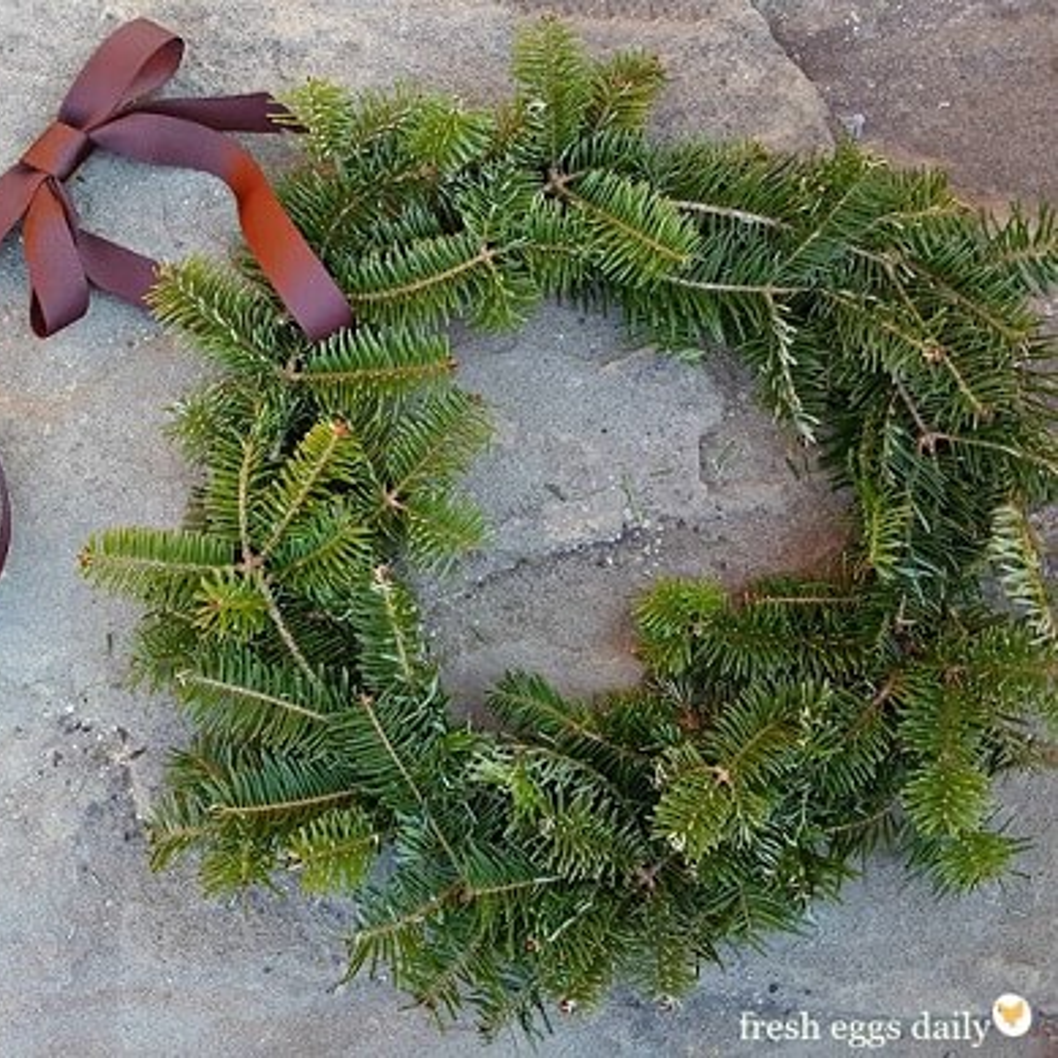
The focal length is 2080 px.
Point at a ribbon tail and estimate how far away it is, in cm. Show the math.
Location: (251, 210)
Edge pixels: (145, 115), (352, 322)
Apparent size = √((352 - 145)² + (322 - 115)²) = 293 px
Physical size ≈ 11.2 cm
Distance from the camera = focal length · physical size / apparent size = 2080 · 11.2 / 293 = 79.5 cm
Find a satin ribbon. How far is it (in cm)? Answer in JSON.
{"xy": [156, 145], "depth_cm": 82.6}
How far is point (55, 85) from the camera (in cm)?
85.5
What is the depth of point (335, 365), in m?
0.775
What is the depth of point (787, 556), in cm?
84.0
